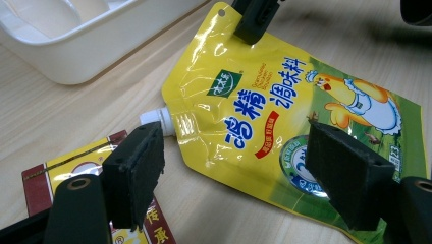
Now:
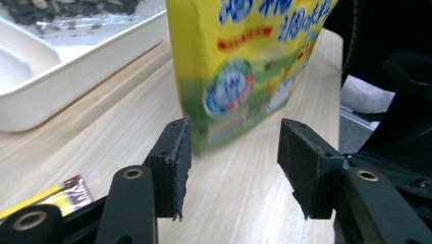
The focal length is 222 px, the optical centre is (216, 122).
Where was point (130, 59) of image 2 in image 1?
[181, 14]
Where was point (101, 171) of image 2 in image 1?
hidden
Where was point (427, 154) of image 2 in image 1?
out of view
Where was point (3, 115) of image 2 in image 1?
[58, 65]
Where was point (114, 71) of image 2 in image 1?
[164, 27]
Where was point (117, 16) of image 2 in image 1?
out of view
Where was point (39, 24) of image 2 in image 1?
out of view
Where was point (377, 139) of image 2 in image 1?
out of view
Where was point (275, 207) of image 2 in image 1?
hidden
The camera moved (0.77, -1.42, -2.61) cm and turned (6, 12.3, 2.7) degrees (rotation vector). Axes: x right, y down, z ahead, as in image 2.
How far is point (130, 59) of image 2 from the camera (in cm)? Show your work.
Same point in image 1: (181, 14)
Lens distortion: small
Corrected for the turn = (181, 14) rotated by (-6, -12.3, -2.7) degrees = (128, 39)
Parallax in y = 39 - 59 = -20 px
Pixels from centre = 39 - 122 = -83 px
Depth = (focal length × move down - pixels from centre × move ahead) / parallax = (222 × (-1.42) - (-83) × (-2.61)) / (-20) = (-315.24 - 216.63) / (-20) = -531.87 / (-20) = 26.6 cm
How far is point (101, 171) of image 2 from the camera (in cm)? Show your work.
Same point in image 1: hidden, so can't triangulate
Depth ≈ 18.0 cm
